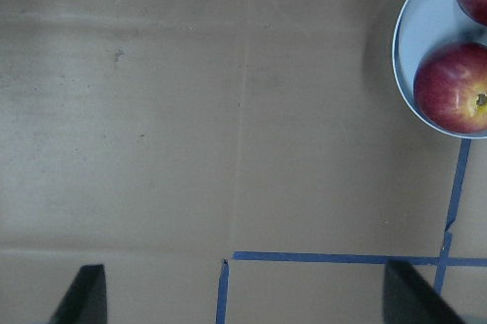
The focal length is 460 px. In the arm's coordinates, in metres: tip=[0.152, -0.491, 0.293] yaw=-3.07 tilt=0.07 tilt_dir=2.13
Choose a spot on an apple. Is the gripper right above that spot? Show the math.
Apple: at (462, 93)
Going straight down, the gripper lands at: (212, 119)
Gap right in the image ~ 0.211 m
Gap up in the image ~ 0.029 m
Image right, in the arm's axes = (cos(yaw), sin(yaw)) = (cos(-3.07), sin(-3.07)) = (-0.997, -0.072)
Image up, in the arm's axes = (-sin(yaw), cos(yaw)) = (0.072, -0.997)
Move = gap right * image right + gap up * image up = 0.211 * (-0.997, -0.072) + 0.029 * (0.072, -0.997) = (-0.208, -0.044) m
Target = tip + move = (0.152, -0.491) + (-0.208, -0.044) = (-0.056, -0.535) m
Length of the move = sqrt((-0.208)**2 + (-0.044)**2) = 0.213 m
Lined up (within 0.02 m)? 0.213 >= 0.02, so no
